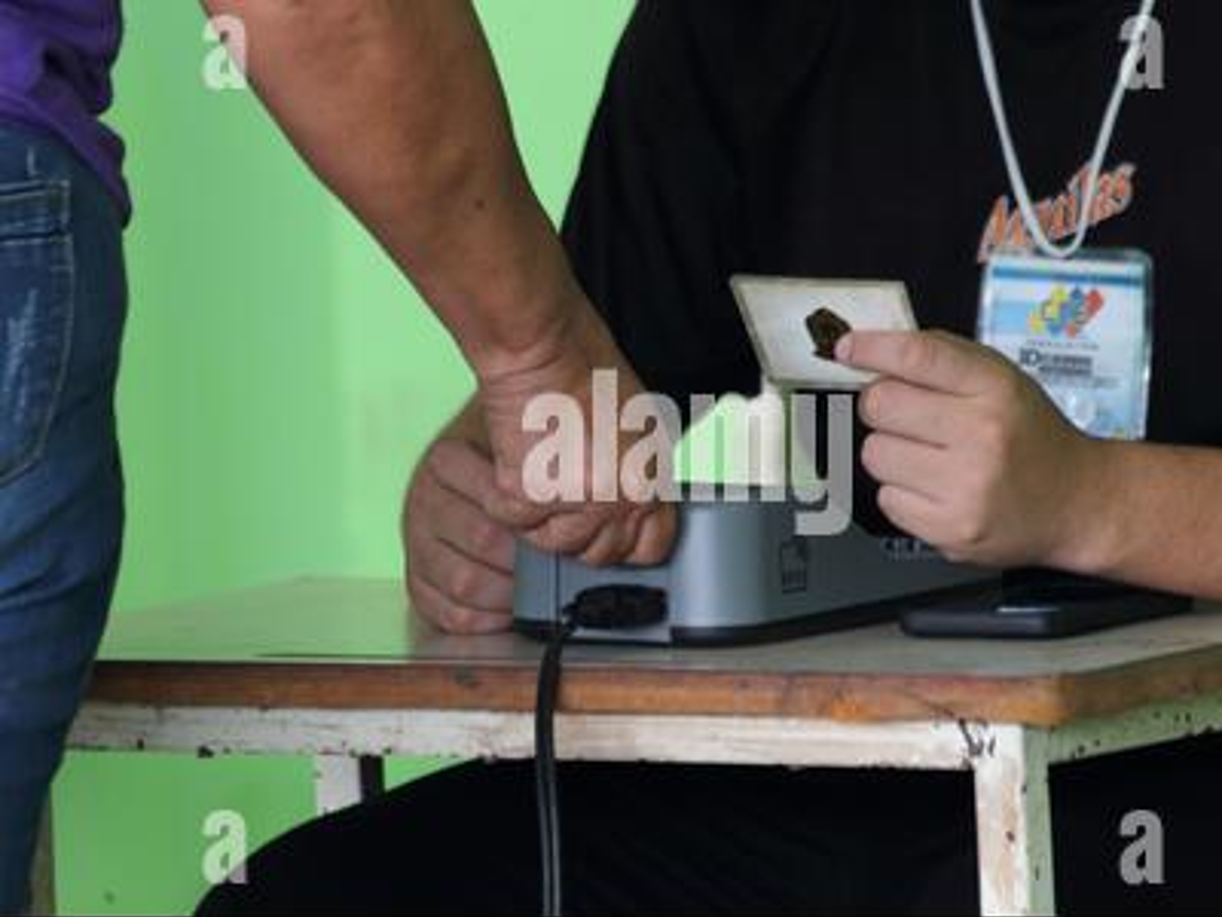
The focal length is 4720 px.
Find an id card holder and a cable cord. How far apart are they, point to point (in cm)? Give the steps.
Id card holder: pixel (1076, 331), depth ≈ 263.5 cm
Cable cord: pixel (548, 704), depth ≈ 228.0 cm
Difference across the image ≈ 34.3 cm
Depth difference = 263.5 − 228.0 = 35.5 cm
Total distance = √(difference across the image² + depth difference²) = √(34.3² + 35.5²) = 49.4 cm
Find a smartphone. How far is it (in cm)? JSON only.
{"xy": [1040, 609], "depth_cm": 235.3}
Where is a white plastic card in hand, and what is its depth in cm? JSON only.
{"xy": [795, 337], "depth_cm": 241.8}
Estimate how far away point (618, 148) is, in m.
2.877
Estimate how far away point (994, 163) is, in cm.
271.1
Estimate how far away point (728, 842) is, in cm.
256.8
